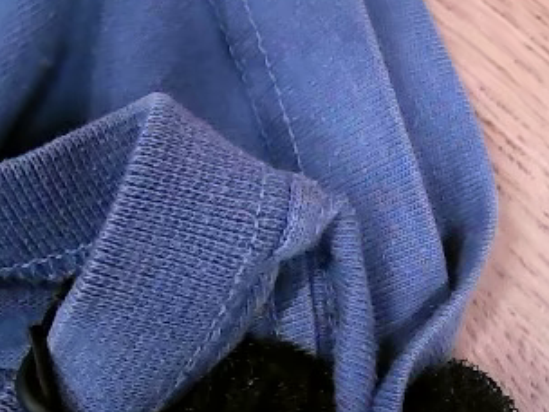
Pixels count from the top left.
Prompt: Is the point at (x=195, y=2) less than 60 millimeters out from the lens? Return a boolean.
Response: false

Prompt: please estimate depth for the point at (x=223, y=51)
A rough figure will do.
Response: 82 millimeters

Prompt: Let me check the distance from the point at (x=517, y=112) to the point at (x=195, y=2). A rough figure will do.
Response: 44 millimeters

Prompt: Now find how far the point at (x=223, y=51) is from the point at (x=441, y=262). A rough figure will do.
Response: 39 millimeters

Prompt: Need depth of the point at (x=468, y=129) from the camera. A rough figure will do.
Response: 76 millimeters

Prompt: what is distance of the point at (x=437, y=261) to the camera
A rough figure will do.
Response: 72 millimeters

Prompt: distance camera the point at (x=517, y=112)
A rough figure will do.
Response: 80 millimeters

